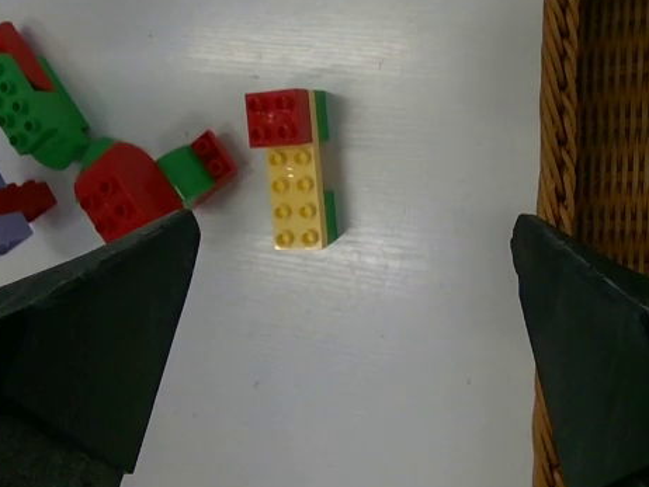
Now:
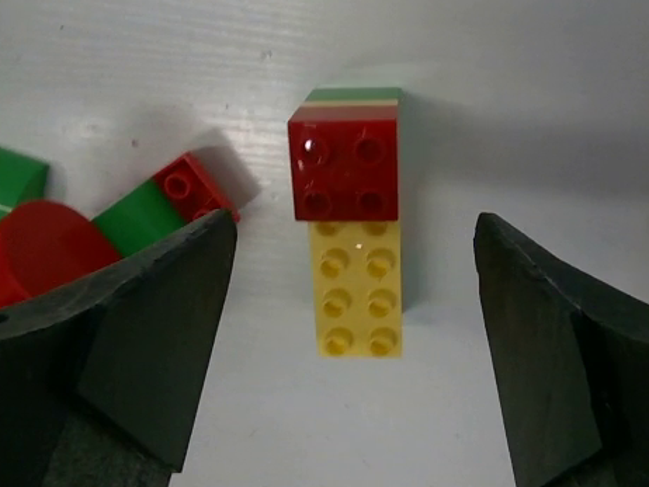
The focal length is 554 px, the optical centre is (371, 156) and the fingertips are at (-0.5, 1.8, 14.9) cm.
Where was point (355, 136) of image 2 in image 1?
[277, 97]
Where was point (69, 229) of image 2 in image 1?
[142, 160]
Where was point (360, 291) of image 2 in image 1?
[296, 204]
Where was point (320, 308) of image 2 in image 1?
[274, 215]
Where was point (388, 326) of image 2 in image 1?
[313, 224]
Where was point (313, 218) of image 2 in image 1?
[256, 144]
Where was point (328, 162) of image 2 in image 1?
[262, 111]
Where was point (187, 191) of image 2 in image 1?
[207, 149]
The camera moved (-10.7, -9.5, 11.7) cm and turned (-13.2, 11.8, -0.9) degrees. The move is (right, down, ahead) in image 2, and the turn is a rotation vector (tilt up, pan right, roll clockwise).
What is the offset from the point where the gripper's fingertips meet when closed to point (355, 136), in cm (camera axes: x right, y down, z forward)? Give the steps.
Match in image 1: (277, 97)
Lens distortion: small
With the camera's turn undone = (277, 97) rotated by (13.2, -11.8, 0.9) degrees = (146, -49)
Parallax in x = 146 - 355 = -209 px
Pixels from centre = 146 - 371 = -225 px
Depth = (focal length * move right - pixels from centre * move ahead) / parallax = (554 * (-10.7) - (-225) * 11.7) / (-209) = (-5927.8 - (-2632.5)) / (-209) = -3295.3 / (-209) = 15.8 cm
Right of the camera = (x - centre x) * depth / focal length = (355 - 371) * 15.8 / 554 = -0.5 cm
Down from the camera = (y - centre y) * depth / focal length = (136 - 156) * 15.8 / 554 = -0.6 cm
Offset = (right, down, depth) - fingertips = (-0.5, -0.6, 15.8) - (-0.5, 1.8, 14.9) = (0.0, -2.4, 0.9) cm
Is that point where the fingertips would close? no
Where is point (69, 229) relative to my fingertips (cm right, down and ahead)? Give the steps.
Match in image 1: (142, 160)
Lens distortion: small
With the camera's turn undone = (142, 160) rotated by (13.2, -11.8, 0.9) degrees = (-15, 17)
Parallax in y = 17 - 229 = -212 px
Pixels from centre = 17 - 156 = -139 px
Depth = (focal length * move down - pixels from centre * move ahead) / parallax = (554 * (-9.5) - (-139) * 11.7) / (-212) = (-5263 - (-1626.3)) / (-212) = -3636.7 / (-212) = 17.2 cm
Right of the camera = (x - centre x) * depth / focal length = (69 - 371) * 17.2 / 554 = -9.4 cm
Down from the camera = (y - centre y) * depth / focal length = (229 - 156) * 17.2 / 554 = 2.3 cm
Offset = (right, down, depth) - fingertips = (-9.4, 2.3, 17.2) - (-0.5, 1.8, 14.9) = (-8.9, 0.5, 2.3) cm
Is that point where the fingertips would close? no
